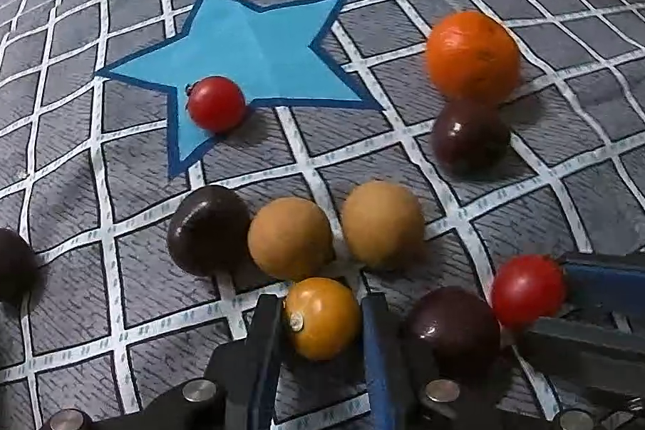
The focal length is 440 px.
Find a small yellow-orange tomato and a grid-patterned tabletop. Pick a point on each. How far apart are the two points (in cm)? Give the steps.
Small yellow-orange tomato: at (322, 320), depth ≈ 11.0 cm
Grid-patterned tabletop: at (604, 135), depth ≈ 15.7 cm
Offset in the image plane ≈ 13.2 cm
Depth offset = 15.7 − 11.0 = 4.7 cm
Total distance = √(offset in the image plane² + depth offset²) = √(13.2² + 4.7²) = 14.0 cm
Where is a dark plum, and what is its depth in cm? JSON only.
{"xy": [454, 331], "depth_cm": 10.6}
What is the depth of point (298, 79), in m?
0.182
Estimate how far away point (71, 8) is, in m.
0.235
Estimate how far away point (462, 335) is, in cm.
10.5
